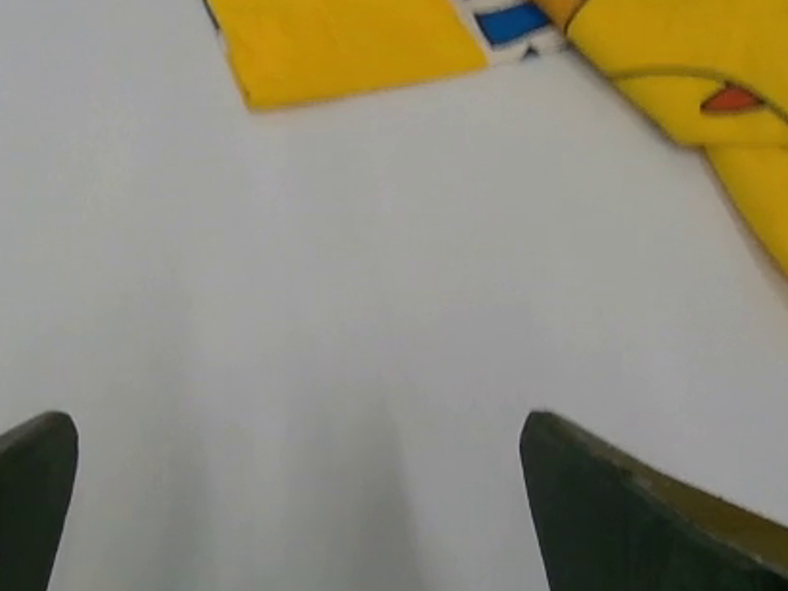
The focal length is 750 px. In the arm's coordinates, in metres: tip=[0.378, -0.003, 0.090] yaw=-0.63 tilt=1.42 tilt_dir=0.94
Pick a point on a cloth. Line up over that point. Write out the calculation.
Cloth: pixel (758, 14)
Spot straight below the gripper: (293, 532)
Offset right in the image ≈ 0.160 m
Offset up in the image ≈ 0.170 m
Image right, in the arm's axes = (cos(yaw), sin(yaw)) = (cos(-0.63), sin(-0.63)) = (0.808, -0.589)
Image up, in the arm's axes = (-sin(yaw), cos(yaw)) = (0.589, 0.808)
Move = offset right * image right + offset up * image up = 0.160 * (0.808, -0.589) + 0.170 * (0.589, 0.808) = (0.229, 0.043) m
Target = tip + move = (0.378, -0.003) + (0.229, 0.043) = (0.607, 0.040) m
Distance to move = sqrt(0.229^2 + 0.043^2) = 0.233 m
Already lined up (within 0.02 m)? 0.233 >= 0.02, so no
